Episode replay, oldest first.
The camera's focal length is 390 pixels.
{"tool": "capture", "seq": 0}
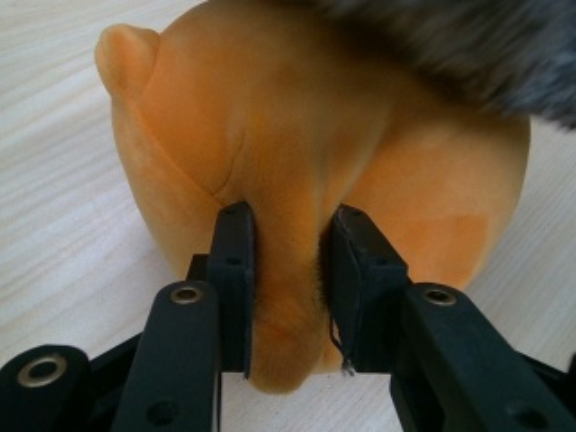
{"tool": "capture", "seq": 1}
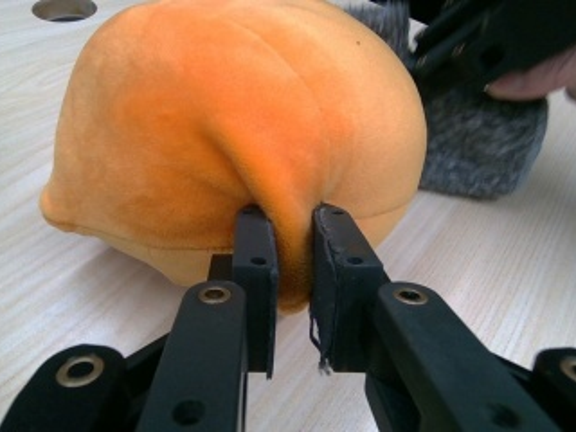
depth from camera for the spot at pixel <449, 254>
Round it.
20 centimetres or so.
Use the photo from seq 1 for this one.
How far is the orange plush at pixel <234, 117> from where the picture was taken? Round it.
9 centimetres, roughly.
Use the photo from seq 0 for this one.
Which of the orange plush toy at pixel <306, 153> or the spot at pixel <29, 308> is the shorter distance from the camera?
Pretty sure it's the orange plush toy at pixel <306, 153>.
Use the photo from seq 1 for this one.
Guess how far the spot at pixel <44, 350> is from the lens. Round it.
Approximately 14 centimetres.
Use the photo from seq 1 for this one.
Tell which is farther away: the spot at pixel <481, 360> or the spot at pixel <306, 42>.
The spot at pixel <306, 42>, I'd say.
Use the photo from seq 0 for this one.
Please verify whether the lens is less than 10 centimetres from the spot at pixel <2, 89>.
No.
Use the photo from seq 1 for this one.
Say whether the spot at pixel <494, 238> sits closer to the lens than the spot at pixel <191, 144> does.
No.
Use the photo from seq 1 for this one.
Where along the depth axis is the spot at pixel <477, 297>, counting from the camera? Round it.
Close to 19 centimetres.
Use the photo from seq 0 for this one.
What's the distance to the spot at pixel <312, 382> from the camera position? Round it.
Estimated at 16 centimetres.
